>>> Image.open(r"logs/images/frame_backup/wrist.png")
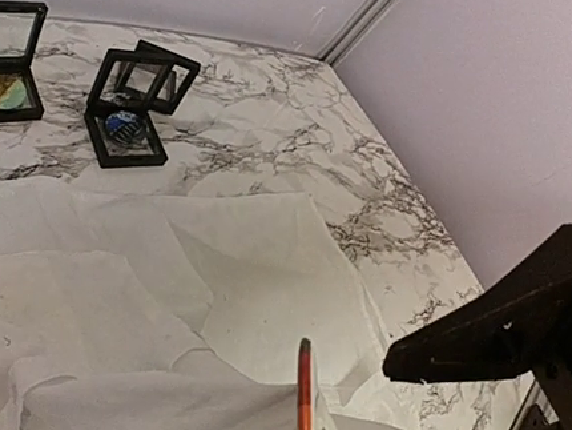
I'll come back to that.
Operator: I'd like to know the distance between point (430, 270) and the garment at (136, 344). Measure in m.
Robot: 0.454 m
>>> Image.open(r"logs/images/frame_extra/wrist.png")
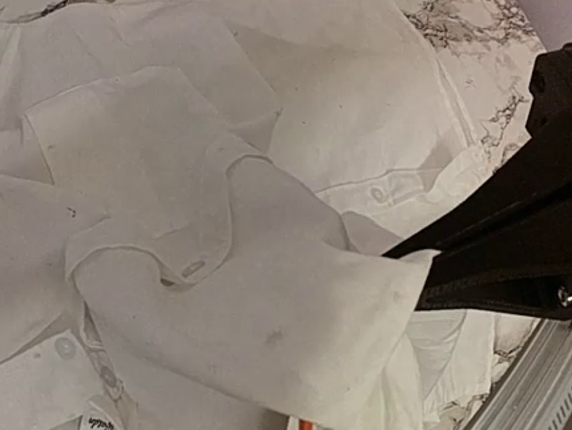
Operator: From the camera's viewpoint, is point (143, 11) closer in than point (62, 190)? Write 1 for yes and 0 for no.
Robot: 0
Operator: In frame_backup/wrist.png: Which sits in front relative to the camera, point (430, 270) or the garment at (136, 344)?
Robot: The garment at (136, 344)
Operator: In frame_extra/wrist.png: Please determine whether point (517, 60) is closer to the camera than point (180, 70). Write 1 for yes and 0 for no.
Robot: 0
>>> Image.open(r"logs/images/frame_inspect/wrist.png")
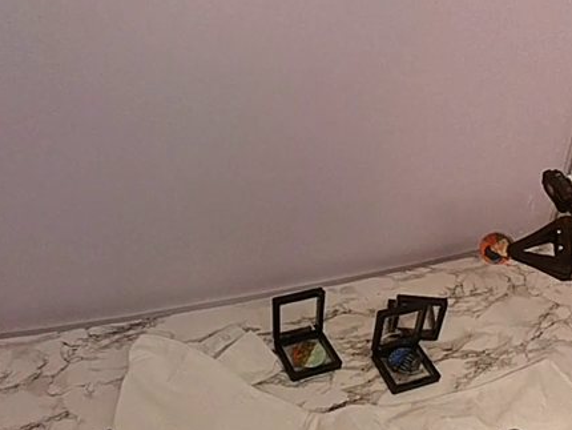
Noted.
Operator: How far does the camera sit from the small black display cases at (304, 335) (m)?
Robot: 0.590 m
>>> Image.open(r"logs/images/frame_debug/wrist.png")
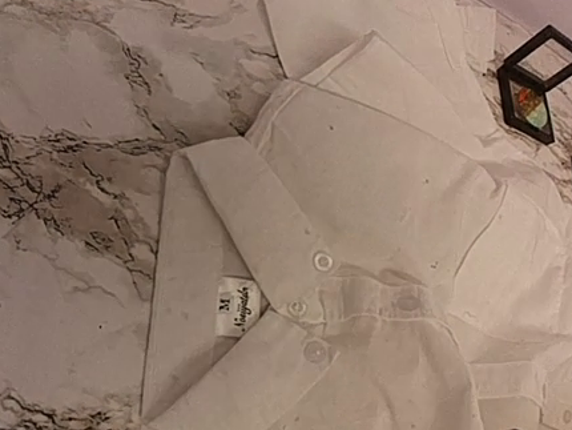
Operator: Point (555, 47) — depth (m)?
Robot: 0.365 m
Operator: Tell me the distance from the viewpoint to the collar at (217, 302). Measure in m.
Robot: 0.248 m
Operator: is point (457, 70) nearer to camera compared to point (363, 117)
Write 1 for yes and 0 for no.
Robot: 0
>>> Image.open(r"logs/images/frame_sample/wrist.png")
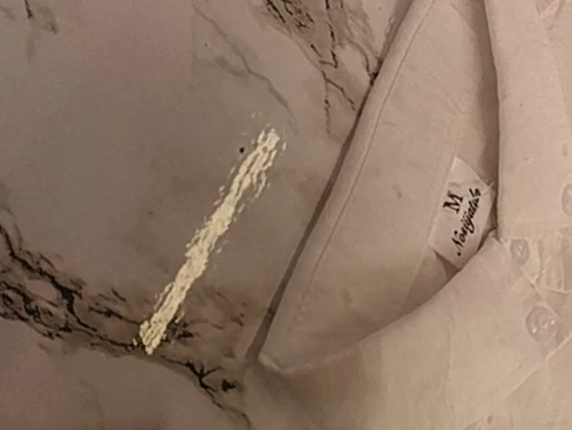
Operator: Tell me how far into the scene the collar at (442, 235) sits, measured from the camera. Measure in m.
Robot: 0.143 m
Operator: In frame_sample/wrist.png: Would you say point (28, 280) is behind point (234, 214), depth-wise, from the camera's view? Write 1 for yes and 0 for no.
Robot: 0
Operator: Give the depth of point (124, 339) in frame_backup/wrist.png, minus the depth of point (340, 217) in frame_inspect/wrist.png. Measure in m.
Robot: -0.407 m
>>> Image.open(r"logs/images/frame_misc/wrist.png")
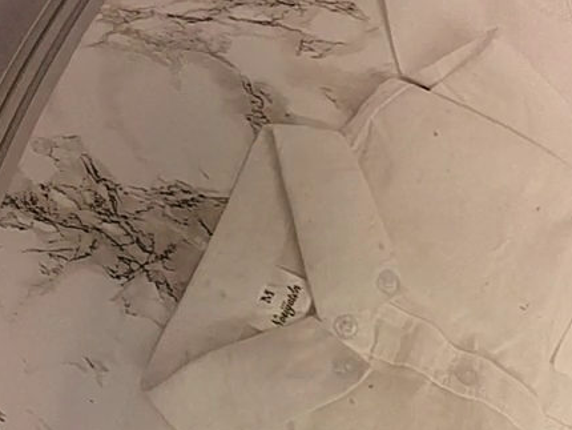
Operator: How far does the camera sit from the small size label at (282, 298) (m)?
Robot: 0.229 m
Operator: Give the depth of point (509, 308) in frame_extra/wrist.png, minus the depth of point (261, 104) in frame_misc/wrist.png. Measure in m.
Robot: -0.125 m
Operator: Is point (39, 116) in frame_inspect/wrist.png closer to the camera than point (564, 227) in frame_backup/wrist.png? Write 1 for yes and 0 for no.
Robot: 0
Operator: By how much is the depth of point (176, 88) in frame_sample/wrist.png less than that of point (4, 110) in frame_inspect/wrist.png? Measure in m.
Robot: 0.363 m
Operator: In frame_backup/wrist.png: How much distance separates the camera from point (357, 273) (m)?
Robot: 0.499 m
